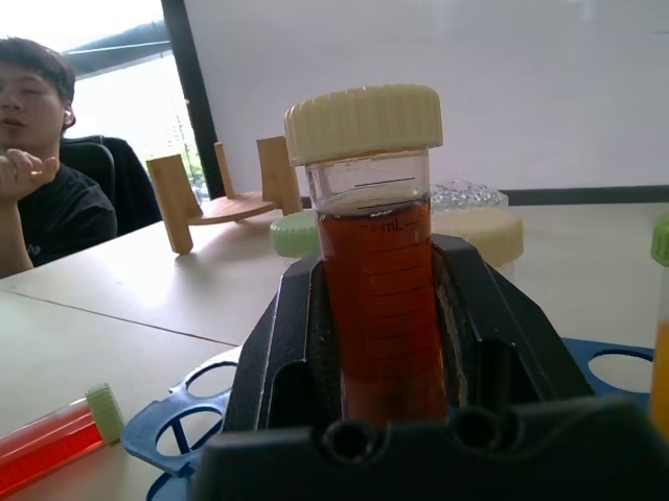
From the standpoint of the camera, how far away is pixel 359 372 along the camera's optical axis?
0.090 meters

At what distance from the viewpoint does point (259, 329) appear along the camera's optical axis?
0.238ft

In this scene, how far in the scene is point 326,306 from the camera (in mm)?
85

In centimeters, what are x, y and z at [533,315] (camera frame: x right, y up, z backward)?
(3.4, -1.1, -6.8)

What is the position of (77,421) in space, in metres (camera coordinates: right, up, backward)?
(-0.134, -0.091, -0.217)

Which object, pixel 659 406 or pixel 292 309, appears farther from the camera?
pixel 659 406

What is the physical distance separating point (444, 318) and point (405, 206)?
2.5 centimetres

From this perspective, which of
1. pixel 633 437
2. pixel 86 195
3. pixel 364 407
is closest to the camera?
pixel 633 437

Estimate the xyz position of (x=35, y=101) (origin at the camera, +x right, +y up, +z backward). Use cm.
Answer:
(-61.4, 31.3, -85.1)

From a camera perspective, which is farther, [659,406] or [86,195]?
[86,195]

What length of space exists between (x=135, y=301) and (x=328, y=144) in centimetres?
40.0

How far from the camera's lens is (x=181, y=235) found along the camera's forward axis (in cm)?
56.5

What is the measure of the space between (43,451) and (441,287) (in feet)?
0.747

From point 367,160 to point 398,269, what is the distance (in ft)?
0.073

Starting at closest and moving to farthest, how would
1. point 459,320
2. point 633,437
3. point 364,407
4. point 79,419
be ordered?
point 633,437 < point 459,320 < point 364,407 < point 79,419

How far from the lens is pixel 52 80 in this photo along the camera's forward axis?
0.884 m

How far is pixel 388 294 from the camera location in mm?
82

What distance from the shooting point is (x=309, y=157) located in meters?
0.077

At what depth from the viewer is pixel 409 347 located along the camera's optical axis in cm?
8.6

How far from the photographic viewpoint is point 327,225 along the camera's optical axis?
8.3 centimetres

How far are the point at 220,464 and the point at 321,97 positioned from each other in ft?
0.200

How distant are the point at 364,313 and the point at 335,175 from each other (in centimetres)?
2.8

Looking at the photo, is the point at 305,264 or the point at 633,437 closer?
the point at 633,437
